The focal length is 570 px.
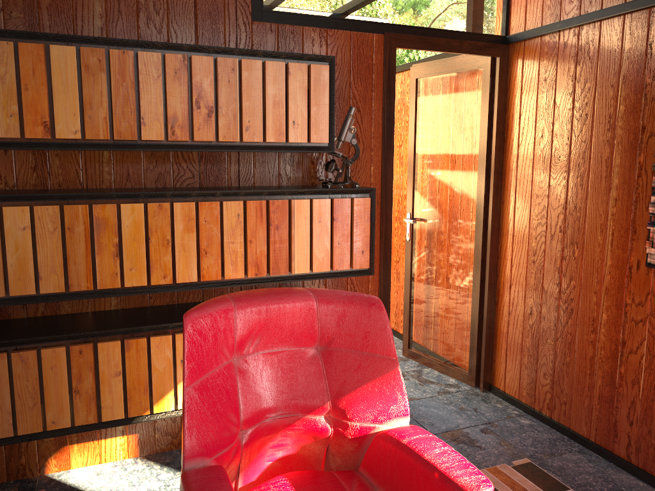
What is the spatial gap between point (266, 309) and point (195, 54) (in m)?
1.10

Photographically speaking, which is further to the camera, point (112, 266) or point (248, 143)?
point (248, 143)

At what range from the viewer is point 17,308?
2.27 m

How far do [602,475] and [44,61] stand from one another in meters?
2.71

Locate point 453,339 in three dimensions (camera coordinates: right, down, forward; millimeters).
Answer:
(770, 571, 3459)

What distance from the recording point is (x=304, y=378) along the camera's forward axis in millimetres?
1599

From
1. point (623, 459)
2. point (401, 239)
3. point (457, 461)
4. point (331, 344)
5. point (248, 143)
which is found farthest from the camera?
point (401, 239)

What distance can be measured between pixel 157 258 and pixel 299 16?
49.7 inches

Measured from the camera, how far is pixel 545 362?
2.88 m

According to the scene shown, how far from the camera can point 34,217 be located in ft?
6.51

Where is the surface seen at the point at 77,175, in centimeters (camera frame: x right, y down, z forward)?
(-101, -28, 228)

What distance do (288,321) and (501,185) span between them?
1937mm

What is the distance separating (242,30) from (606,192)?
68.3 inches

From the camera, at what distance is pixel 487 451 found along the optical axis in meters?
2.62

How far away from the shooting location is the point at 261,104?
7.26 feet

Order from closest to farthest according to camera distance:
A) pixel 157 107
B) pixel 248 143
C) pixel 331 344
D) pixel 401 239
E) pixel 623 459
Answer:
pixel 331 344
pixel 157 107
pixel 248 143
pixel 623 459
pixel 401 239

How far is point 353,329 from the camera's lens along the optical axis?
158cm

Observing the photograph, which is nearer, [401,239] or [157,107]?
[157,107]

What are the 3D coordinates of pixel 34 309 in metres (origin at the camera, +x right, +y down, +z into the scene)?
(-1.18, 0.26, 2.29)

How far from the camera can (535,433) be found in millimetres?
2790

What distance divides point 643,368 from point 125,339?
2100 mm

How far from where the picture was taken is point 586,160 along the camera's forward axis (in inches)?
101

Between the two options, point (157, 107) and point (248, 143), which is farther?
point (248, 143)
